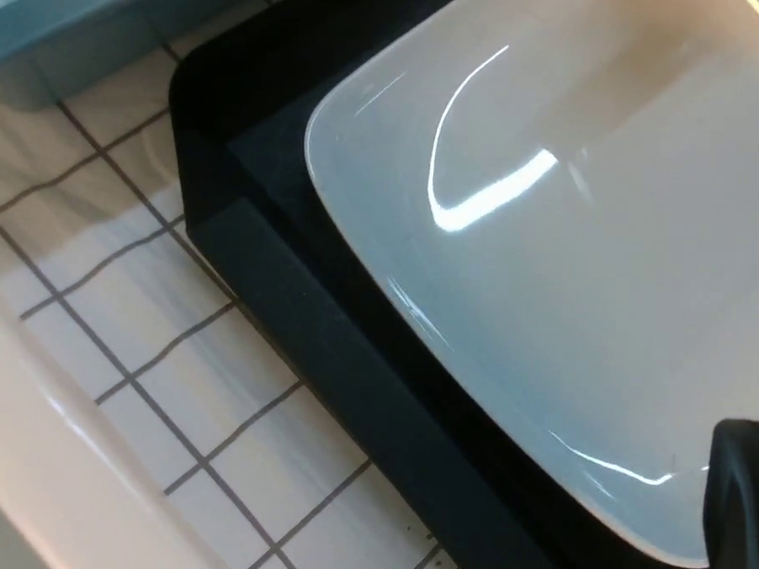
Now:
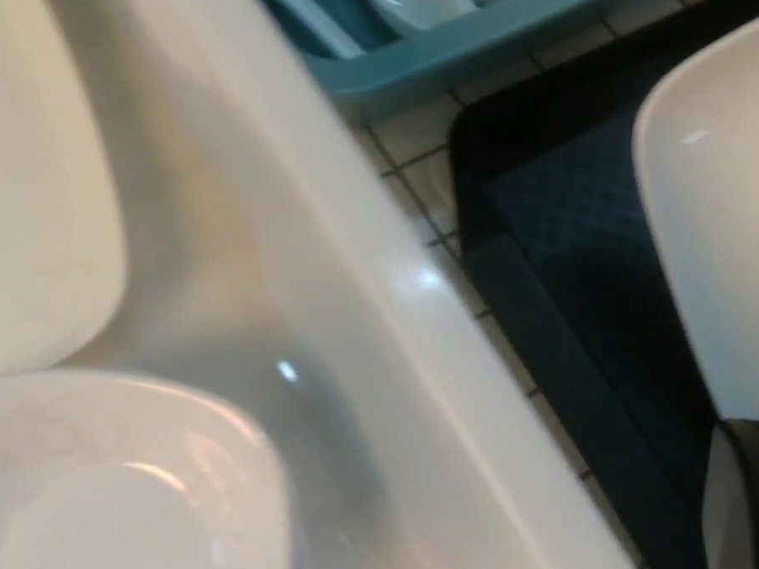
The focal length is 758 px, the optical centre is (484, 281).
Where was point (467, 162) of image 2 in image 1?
[191, 128]
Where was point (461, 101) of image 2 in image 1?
[176, 55]
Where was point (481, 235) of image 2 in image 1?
[214, 212]
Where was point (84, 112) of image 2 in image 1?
out of view
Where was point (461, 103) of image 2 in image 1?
[176, 58]
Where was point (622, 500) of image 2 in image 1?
[411, 485]
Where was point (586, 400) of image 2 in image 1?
[361, 381]
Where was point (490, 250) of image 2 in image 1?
[226, 229]
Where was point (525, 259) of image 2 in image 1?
[271, 233]
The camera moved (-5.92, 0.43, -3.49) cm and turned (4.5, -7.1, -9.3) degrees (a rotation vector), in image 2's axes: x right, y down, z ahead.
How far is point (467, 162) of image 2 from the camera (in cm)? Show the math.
In image 1: (191, 128)
Lens distortion: small
With the camera's turn undone = (191, 128) rotated by (-4.5, 7.1, 9.3) degrees = (320, 158)
Shift in x = 320 - 467 = -147 px
Pixels from centre = 320 - 484 = -164 px
Depth = (focal length × move right - pixels from centre × move ahead) / shift = (758 × (-5.92) - (-164) × (-3.49)) / (-147) = (-4487.36 - 572.36) / (-147) = -5059.72 / (-147) = 34.4 cm
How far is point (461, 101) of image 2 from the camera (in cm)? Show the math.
In image 1: (176, 55)
Lens distortion: small
With the camera's turn undone = (176, 55) rotated by (-4.5, 7.1, 9.3) degrees = (319, 89)
Shift in x = 319 - 461 = -142 px
Pixels from centre = 319 - 484 = -165 px
Depth = (focal length × move right - pixels from centre × move ahead) / shift = (758 × (-5.92) - (-165) × (-3.49)) / (-142) = (-4487.36 - 575.85) / (-142) = -5063.21 / (-142) = 35.7 cm
